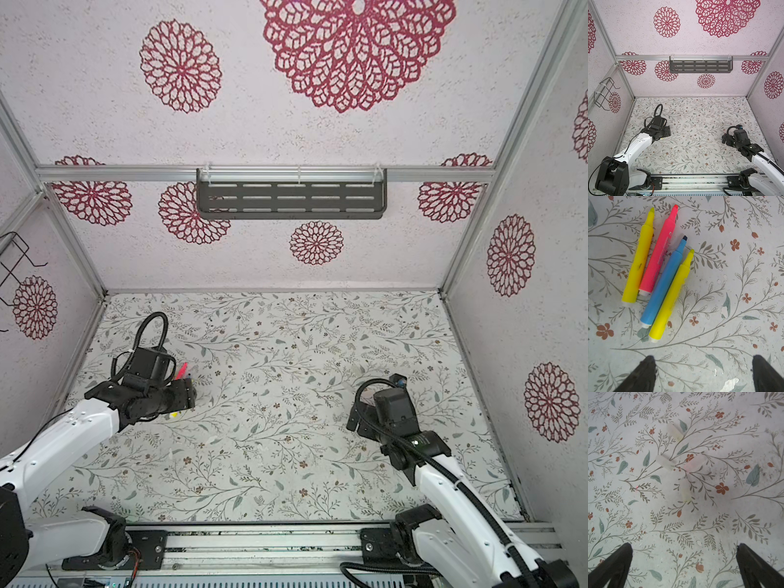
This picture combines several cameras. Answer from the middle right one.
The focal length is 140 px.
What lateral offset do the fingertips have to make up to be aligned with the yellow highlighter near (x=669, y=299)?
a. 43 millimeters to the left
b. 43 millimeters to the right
a
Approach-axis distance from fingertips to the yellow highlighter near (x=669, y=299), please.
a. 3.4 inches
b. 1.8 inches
a
